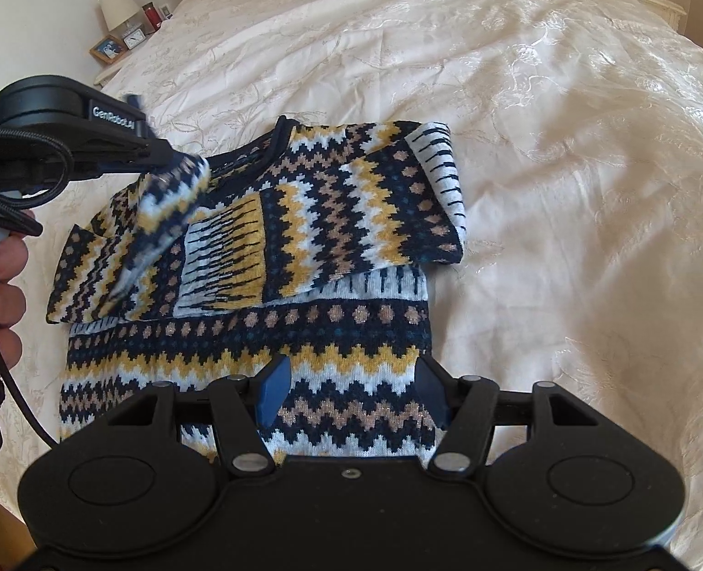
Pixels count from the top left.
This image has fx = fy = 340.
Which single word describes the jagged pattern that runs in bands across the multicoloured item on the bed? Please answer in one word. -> Zigzag
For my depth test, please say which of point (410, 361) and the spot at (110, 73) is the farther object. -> the spot at (110, 73)
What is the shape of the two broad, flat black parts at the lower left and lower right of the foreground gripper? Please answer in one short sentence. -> They are rounded, like discs.
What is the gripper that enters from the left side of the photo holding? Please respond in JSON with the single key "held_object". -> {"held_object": "part of a patterned sweater"}
